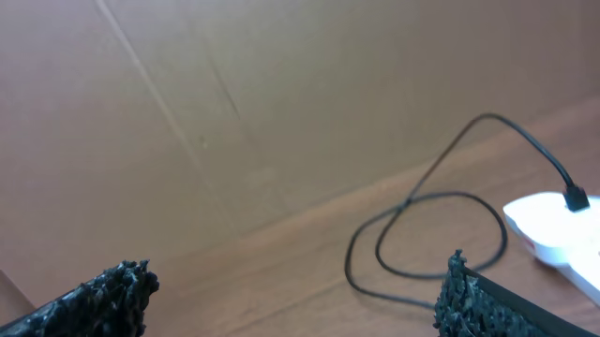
[request] Compute the distance from the fingertips to the black plug at pixel (576, 197).
[reply] 0.291 m
